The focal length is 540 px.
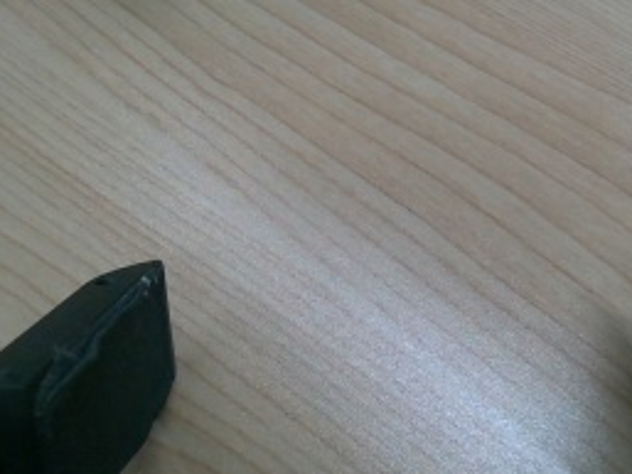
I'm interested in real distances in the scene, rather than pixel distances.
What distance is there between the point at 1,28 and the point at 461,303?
0.14 m

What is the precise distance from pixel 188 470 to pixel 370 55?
0.10 metres

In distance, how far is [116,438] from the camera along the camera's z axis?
7.2 cm

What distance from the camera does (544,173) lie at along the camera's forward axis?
117 mm

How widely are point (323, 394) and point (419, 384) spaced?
18 mm

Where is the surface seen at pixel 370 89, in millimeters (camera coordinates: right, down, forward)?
(14, -37, 133)

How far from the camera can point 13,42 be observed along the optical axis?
5.94 inches

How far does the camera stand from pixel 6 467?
0.06m

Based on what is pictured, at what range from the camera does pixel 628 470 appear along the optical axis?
8.6 cm

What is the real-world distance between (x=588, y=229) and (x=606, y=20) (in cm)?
6.8

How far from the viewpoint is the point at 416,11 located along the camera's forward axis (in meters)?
0.15

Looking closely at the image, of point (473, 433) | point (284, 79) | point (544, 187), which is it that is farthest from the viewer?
point (284, 79)

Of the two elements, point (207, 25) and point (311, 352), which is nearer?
point (311, 352)

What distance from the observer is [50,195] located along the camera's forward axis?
0.12 meters

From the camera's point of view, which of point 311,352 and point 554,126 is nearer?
point 311,352

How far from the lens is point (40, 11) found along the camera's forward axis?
157mm

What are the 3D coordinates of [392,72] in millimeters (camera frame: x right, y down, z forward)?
(20, -42, 136)

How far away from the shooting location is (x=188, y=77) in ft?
0.46

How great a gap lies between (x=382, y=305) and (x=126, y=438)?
0.05 meters

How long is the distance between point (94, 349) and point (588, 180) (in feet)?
0.34

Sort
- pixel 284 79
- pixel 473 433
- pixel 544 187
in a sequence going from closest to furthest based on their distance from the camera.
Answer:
pixel 473 433, pixel 544 187, pixel 284 79

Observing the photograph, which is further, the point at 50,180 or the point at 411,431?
the point at 50,180

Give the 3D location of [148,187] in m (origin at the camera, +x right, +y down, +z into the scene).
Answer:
(-0.037, -0.011, 0.123)
